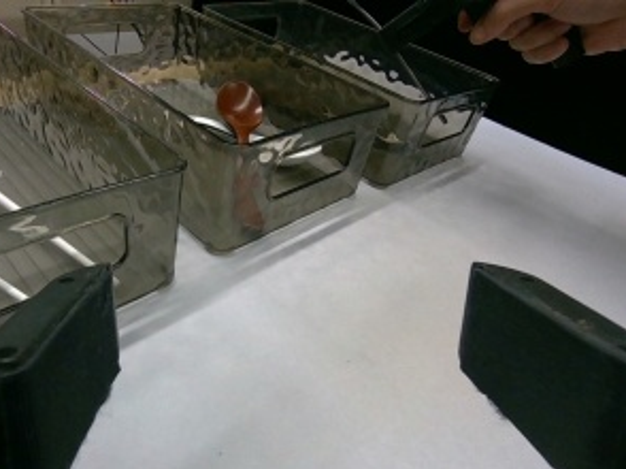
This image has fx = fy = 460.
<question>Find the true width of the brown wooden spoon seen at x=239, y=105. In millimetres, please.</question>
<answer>About 37 mm.</answer>
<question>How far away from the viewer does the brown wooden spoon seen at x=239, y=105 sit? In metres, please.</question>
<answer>About 0.385 m.</answer>
